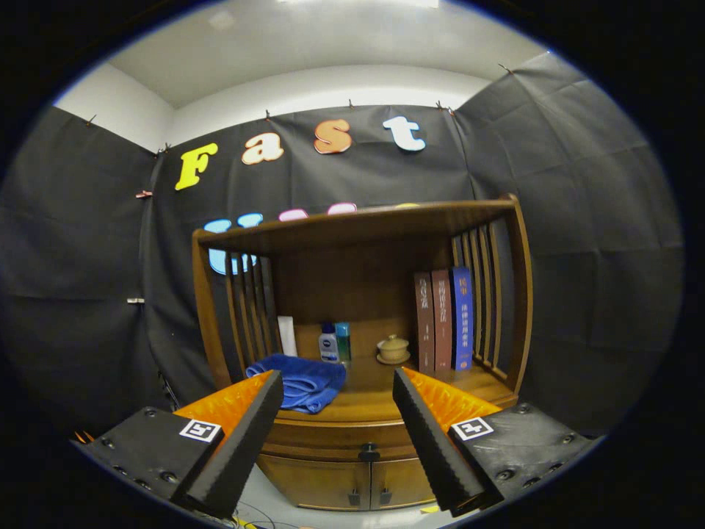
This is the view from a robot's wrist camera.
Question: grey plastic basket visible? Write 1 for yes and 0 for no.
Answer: 0

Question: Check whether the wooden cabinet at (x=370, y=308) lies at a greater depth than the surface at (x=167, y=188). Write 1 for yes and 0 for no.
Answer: 0

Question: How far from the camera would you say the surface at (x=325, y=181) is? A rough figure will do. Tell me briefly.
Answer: Around 104 cm.

